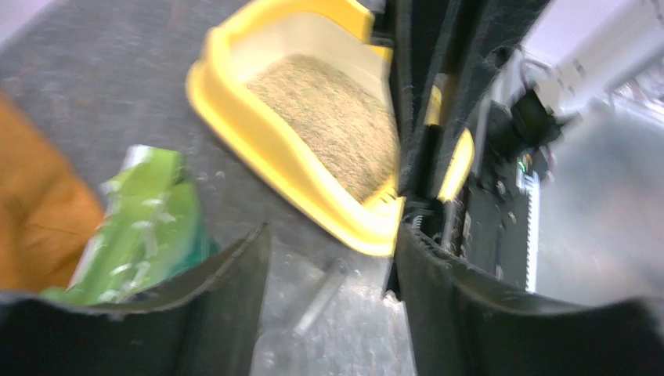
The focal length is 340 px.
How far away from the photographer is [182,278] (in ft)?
0.287

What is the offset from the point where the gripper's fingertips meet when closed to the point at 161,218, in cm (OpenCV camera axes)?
(-13.4, 0.5, 11.0)

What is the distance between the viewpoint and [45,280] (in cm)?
30.2

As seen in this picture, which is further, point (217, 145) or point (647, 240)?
point (647, 240)

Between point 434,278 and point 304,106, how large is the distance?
18.70 inches

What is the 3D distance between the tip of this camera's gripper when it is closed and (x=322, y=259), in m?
0.321

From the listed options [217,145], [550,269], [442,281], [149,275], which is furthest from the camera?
[550,269]

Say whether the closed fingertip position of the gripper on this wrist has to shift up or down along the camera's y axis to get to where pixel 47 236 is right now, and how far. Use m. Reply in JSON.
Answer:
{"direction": "down", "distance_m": 0.026}

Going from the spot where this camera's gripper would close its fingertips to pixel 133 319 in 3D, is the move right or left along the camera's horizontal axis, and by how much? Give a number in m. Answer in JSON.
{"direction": "left", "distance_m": 0.027}

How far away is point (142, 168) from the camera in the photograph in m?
0.251

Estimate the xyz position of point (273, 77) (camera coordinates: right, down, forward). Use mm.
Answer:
(-104, -182, 550)

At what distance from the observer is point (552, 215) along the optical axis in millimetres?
585

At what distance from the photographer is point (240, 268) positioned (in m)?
0.098

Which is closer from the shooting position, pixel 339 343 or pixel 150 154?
pixel 150 154

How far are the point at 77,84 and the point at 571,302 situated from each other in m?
0.808

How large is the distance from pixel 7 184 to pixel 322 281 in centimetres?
33.1

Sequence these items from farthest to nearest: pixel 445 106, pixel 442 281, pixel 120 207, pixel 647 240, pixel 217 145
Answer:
pixel 647 240, pixel 217 145, pixel 120 207, pixel 445 106, pixel 442 281

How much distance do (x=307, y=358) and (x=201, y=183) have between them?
26.6 cm

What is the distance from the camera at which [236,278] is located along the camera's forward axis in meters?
0.095

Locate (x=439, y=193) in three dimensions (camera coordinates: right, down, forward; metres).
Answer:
(0.051, 0.002, 0.169)

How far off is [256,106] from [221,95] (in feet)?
0.161

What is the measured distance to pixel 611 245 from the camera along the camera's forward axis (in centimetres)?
58.8

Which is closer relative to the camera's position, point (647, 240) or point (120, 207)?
point (120, 207)

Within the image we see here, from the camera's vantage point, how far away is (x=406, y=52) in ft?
0.460

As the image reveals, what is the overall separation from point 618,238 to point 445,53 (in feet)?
2.182

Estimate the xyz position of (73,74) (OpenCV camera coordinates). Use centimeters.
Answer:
(-38.0, -16.6, 48.3)

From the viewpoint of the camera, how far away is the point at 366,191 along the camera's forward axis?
1.652 ft
